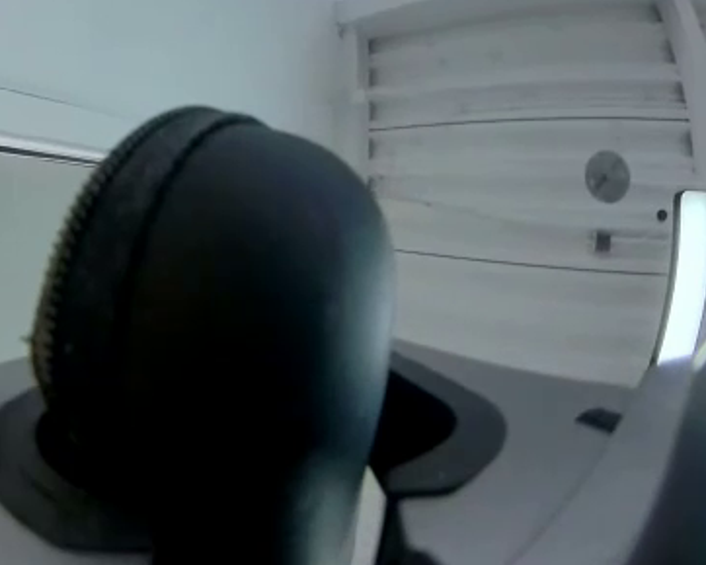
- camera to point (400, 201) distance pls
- 1722 millimetres
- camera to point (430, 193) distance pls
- 1653 millimetres
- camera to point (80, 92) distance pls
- 369 millimetres
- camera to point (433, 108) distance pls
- 1530 millimetres
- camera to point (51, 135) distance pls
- 346 millimetres
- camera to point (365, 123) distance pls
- 1630 millimetres
